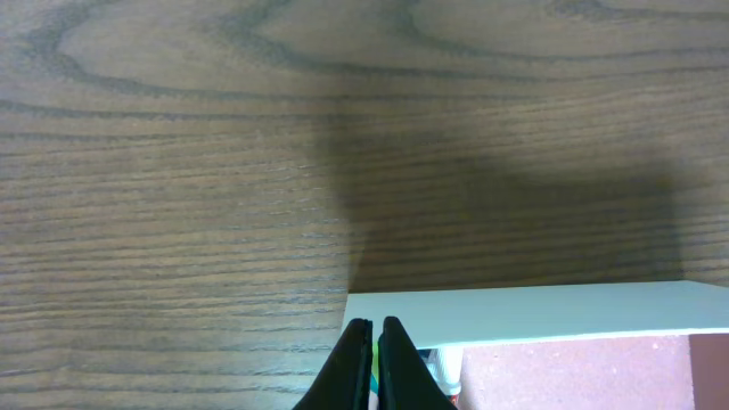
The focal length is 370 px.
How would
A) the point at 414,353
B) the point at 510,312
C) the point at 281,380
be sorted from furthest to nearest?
the point at 281,380 → the point at 510,312 → the point at 414,353

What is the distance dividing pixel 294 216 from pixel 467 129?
4.30 inches

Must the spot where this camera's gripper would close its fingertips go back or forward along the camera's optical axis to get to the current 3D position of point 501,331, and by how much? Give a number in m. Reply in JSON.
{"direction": "forward", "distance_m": 0.035}

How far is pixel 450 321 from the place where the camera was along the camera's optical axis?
143mm

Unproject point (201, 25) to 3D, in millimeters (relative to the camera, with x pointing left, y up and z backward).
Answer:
(96, 104, -211)

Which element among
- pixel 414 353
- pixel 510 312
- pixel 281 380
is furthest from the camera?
pixel 281 380

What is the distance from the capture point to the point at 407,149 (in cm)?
20.8

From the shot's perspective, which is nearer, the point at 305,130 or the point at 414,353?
the point at 414,353

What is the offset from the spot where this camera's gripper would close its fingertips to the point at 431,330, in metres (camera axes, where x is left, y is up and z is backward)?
(-0.024, -0.011, -0.037)

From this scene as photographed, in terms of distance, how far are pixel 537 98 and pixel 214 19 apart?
191mm

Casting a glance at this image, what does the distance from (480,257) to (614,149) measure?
100 millimetres

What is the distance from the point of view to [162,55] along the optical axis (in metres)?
0.210

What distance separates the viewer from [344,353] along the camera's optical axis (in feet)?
0.249

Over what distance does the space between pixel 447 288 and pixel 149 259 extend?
16.6 centimetres

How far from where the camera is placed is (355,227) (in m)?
0.206

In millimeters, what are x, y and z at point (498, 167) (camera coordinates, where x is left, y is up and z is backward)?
(-74, 21, -208)

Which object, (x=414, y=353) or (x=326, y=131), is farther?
(x=326, y=131)

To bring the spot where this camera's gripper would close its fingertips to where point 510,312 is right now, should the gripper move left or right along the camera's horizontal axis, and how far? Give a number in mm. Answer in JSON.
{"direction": "right", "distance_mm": 60}

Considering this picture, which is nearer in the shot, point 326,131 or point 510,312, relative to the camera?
point 510,312

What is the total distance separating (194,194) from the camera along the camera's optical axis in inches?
8.11

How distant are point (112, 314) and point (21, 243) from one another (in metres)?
0.065

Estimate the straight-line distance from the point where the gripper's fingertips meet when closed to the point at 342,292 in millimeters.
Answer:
110

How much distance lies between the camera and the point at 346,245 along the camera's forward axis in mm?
205

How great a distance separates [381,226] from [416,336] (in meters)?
0.088

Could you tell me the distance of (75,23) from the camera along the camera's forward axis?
0.211 metres

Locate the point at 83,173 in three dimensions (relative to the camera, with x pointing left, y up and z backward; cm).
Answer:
(16.0, 1.8, -20.6)

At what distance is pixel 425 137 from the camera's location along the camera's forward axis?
20.9cm
